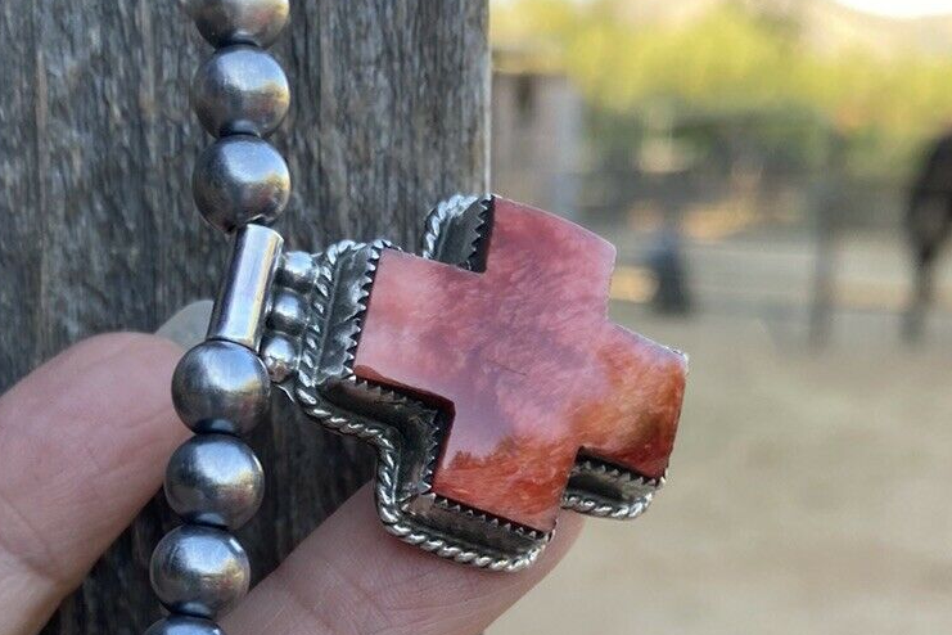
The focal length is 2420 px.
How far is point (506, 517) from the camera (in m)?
0.201
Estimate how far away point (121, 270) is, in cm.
21.3
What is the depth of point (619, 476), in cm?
20.3
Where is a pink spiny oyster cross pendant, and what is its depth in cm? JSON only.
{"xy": [488, 379], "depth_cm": 20.1}
